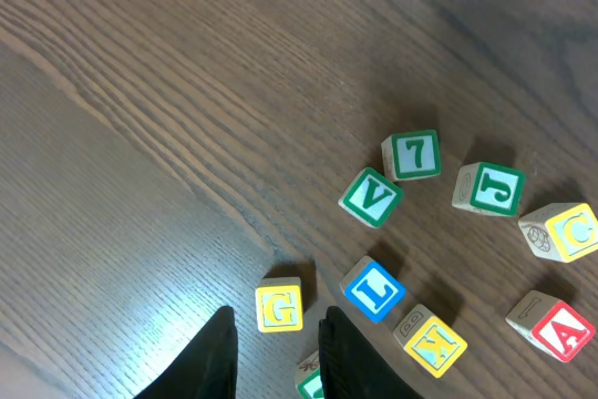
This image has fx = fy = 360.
The yellow-faced cube @ x=278, y=292 sits 24.0 cm from the camera.
Looking through the camera, the blue-edged block is about 23.5 cm away.
Side to side, the width of the green-lettered cube @ x=372, y=197 is about 3.1 cm.
Measured in 3D, the distance from the blue-edged block @ x=374, y=292 to the green-lettered cube @ x=372, y=197 is 6.2 cm.
